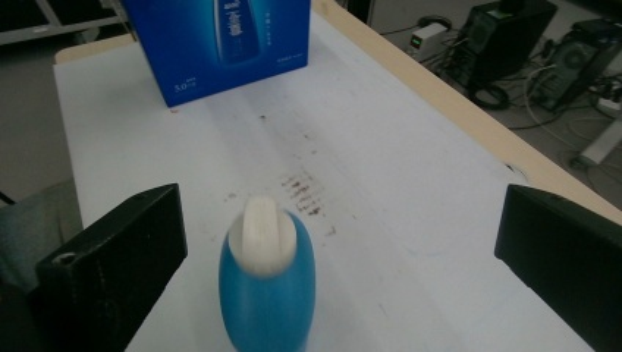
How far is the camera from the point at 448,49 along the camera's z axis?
164.0 cm

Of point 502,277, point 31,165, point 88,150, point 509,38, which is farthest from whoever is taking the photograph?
point 509,38

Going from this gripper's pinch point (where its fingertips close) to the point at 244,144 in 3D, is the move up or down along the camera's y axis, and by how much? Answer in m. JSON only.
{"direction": "up", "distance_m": 0.050}

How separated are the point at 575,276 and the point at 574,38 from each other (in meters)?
1.721

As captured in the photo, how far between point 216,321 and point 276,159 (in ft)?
0.688

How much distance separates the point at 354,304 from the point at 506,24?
5.108ft

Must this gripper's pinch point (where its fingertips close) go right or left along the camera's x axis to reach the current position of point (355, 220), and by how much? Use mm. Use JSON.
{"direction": "right", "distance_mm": 44}

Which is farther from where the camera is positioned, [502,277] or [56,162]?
[56,162]

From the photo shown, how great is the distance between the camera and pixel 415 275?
1.099ft

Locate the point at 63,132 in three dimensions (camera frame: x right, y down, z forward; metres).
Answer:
(-1.033, -0.180, 1.325)

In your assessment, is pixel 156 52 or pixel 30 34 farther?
pixel 30 34

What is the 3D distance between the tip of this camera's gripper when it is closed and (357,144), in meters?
0.345

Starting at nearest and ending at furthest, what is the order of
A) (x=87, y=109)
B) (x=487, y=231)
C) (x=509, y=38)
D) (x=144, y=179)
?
(x=487, y=231)
(x=144, y=179)
(x=87, y=109)
(x=509, y=38)

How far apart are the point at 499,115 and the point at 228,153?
1600 millimetres

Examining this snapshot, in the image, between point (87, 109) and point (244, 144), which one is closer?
point (244, 144)

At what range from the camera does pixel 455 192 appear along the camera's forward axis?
0.402m

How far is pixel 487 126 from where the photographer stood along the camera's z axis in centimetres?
49.5

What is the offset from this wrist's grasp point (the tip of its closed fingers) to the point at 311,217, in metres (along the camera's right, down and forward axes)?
(-0.007, 0.043, 0.262)

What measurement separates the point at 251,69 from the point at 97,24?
65.93 inches

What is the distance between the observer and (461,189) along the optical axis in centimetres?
40.6

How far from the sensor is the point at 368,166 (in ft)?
1.395

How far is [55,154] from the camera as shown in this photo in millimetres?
1256

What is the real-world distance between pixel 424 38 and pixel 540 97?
64.8 centimetres

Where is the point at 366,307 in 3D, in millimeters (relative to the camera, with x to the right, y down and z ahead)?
(55, 130, 314)

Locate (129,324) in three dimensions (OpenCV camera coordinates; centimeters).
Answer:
(-3.9, 3.2, 6.8)

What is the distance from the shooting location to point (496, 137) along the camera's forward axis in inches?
18.96

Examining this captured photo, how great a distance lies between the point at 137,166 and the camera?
0.417 m
